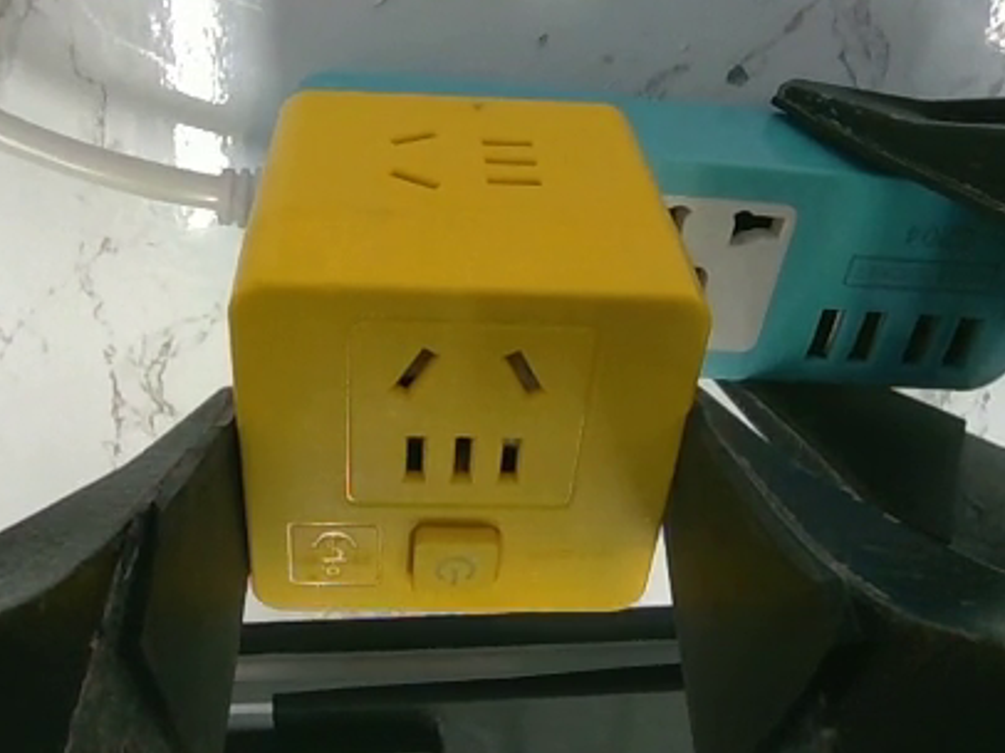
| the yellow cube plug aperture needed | 5.8 cm. |
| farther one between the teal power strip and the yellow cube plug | The teal power strip. |
